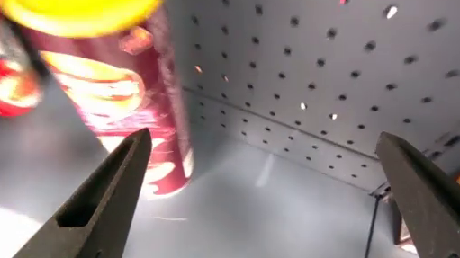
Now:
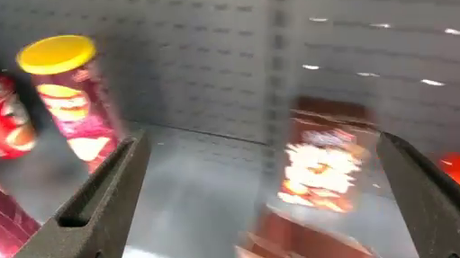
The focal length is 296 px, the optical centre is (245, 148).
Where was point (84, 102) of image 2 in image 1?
[134, 91]
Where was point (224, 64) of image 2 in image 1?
[407, 45]
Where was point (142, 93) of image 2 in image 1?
[219, 61]
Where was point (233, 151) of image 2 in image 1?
[339, 164]
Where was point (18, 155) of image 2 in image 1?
[15, 114]
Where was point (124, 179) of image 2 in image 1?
on the gripper
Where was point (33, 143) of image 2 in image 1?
[38, 96]
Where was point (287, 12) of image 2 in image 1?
out of view
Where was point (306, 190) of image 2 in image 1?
hidden
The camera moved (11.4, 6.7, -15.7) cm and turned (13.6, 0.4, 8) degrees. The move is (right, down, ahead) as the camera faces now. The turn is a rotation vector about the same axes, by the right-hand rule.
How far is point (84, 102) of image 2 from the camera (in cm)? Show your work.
Match in image 1: (134, 91)
Lens distortion: small
Without the rotation = (134, 91) rotated by (-13.6, -0.4, -8) degrees = (131, 178)
Disparity in y = 178 - 102 = 76 px
Pixels from centre = 178 - 148 = 30 px
Depth = (focal length × move down - pixels from centre × move ahead) / disparity = (296 × 6.7 - 30 × (-15.7)) / 76 = (1983.2 - (-471)) / 76 = 2454.2 / 76 = 32.3 cm
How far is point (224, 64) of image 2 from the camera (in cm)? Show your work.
Match in image 1: (407, 45)
Lens distortion: small
Without the rotation = (407, 45) rotated by (-13.6, -0.4, -8) degrees = (385, 99)
Disparity in x = 385 - 224 = 161 px
Pixels from centre = 385 - 245 = 140 px
Depth = (focal length × move right - pixels from centre × move ahead) / disparity = (296 × 11.4 - 140 × (-15.7)) / 161 = (3374.4 - (-2198)) / 161 = 5572.4 / 161 = 34.6 cm
